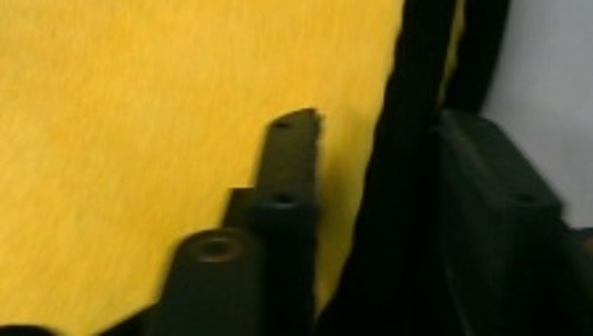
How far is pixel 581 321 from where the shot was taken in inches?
2.44

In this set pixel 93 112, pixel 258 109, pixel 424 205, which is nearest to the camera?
pixel 424 205

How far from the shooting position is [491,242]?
74 millimetres

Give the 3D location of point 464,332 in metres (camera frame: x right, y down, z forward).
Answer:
(0.026, 0.025, 0.088)

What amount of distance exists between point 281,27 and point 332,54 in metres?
0.02

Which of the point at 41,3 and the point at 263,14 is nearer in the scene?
the point at 263,14

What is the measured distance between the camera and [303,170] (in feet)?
0.27

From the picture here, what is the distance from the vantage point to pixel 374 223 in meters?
0.09

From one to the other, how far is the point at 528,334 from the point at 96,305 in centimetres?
8.0

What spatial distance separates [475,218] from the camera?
0.257ft

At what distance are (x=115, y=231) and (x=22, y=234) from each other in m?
0.03

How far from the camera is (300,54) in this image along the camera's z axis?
4.96 inches

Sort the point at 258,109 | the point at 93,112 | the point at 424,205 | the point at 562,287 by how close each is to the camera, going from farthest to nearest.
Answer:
the point at 93,112 → the point at 258,109 → the point at 424,205 → the point at 562,287

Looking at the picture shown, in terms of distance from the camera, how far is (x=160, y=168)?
0.13m

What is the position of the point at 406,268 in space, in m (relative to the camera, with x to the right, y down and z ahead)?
(0.018, 0.016, 0.092)

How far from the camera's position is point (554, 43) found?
0.411 feet

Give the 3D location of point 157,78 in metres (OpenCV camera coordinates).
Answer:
(-0.034, -0.022, 0.143)

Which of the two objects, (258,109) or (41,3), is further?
(41,3)

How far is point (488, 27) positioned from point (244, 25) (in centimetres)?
5.7

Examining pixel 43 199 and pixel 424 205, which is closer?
pixel 424 205

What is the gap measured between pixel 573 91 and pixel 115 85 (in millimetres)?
109

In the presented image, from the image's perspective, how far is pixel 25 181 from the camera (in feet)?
0.47
